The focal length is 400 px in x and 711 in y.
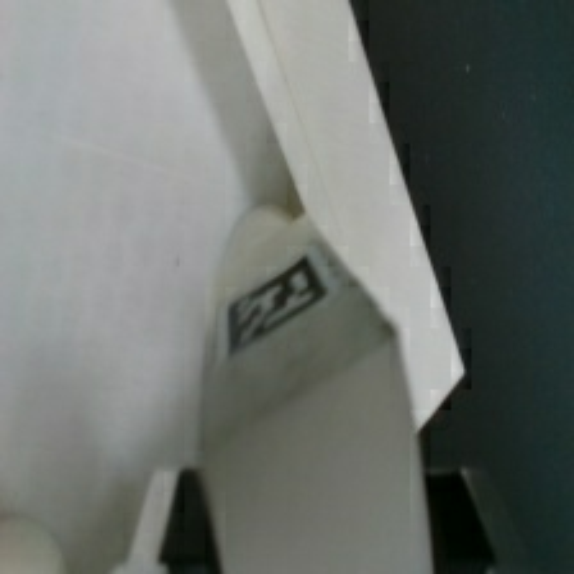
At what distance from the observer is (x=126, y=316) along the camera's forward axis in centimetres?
14.5

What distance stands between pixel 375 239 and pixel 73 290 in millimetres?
103

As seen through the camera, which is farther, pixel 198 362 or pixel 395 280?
pixel 198 362

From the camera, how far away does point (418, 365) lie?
0.131m

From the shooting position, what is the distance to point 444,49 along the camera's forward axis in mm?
144

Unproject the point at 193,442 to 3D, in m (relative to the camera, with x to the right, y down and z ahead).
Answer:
(-0.038, 0.035, 0.156)

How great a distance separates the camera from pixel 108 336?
145 millimetres

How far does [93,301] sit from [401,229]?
10.5 centimetres

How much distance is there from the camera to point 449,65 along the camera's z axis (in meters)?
0.145

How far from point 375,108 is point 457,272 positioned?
6.5cm

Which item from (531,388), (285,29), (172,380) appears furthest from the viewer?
(531,388)

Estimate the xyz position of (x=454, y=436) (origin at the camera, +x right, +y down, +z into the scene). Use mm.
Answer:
(69, 37, 172)

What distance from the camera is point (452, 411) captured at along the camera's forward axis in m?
0.169

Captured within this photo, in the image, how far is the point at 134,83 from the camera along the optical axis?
0.433ft

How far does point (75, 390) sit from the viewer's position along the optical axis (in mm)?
147

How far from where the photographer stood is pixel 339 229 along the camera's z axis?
0.395 ft

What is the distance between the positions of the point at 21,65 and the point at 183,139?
0.051m

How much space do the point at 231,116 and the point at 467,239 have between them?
3.68 inches

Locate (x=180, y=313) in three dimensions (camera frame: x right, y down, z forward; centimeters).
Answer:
(-4.0, 0.6, 14.7)

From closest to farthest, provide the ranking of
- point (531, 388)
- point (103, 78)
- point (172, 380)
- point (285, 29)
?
point (285, 29), point (103, 78), point (172, 380), point (531, 388)

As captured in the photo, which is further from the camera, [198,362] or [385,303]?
[198,362]

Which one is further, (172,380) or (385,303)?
(172,380)

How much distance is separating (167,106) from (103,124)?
0.069 ft
